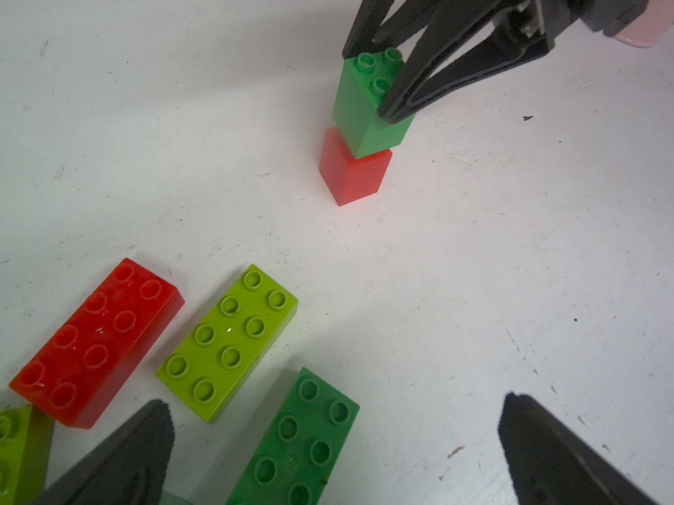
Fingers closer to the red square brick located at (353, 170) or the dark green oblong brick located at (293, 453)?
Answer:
dark green oblong brick
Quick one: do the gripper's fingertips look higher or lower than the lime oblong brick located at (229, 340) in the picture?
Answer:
lower
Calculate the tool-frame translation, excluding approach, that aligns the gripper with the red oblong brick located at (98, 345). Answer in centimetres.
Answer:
10 to the left and 2 down
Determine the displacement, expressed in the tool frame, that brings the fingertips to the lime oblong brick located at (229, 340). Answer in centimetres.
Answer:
5 to the left, 3 down and 6 forward
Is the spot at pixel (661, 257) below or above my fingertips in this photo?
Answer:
above
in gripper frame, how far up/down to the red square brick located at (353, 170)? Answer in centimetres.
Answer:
2 up
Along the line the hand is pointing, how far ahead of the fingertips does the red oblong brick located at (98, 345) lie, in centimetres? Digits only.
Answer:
5
